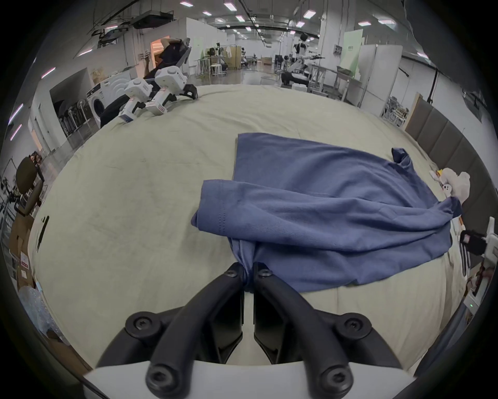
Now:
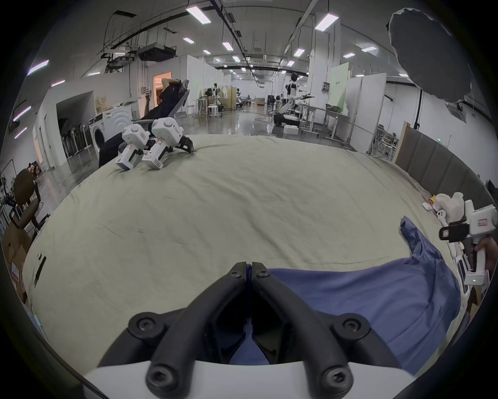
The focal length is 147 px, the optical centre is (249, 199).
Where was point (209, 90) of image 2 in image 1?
[212, 50]
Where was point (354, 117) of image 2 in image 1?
[366, 83]
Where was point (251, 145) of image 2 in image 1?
[257, 91]
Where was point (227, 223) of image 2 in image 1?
[232, 144]
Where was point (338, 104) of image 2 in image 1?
[350, 67]
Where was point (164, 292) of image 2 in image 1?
[162, 207]
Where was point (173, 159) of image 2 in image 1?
[177, 105]
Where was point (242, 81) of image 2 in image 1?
[247, 41]
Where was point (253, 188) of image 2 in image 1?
[258, 120]
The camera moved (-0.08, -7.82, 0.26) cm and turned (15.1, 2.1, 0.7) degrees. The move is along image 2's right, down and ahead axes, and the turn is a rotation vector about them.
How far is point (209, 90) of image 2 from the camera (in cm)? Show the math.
Match in image 1: (212, 50)
Lens distortion: too large to triangulate
Depth by eye ~ 450.0 cm
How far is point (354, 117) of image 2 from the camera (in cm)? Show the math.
Match in image 1: (366, 83)
Lens distortion: too large to triangulate
Depth by eye ~ 236.7 cm
